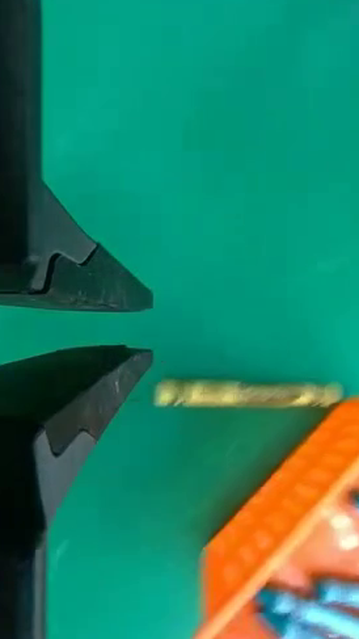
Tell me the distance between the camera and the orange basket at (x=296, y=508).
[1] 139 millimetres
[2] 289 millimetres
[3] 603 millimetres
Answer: [1] 139 millimetres
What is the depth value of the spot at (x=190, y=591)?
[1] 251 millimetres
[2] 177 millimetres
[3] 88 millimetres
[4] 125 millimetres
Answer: [2] 177 millimetres
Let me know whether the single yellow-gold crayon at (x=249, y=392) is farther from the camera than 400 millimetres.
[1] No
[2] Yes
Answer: [1] No
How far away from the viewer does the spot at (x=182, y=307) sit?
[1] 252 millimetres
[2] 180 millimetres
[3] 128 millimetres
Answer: [2] 180 millimetres
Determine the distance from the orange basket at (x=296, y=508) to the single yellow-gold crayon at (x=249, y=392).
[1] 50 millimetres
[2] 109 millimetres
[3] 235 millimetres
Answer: [1] 50 millimetres
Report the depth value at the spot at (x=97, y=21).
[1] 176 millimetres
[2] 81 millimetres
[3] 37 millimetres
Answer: [1] 176 millimetres
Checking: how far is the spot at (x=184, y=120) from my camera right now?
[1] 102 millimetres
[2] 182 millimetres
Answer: [2] 182 millimetres
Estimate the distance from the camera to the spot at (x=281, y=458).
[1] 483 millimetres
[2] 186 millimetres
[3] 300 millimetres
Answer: [2] 186 millimetres
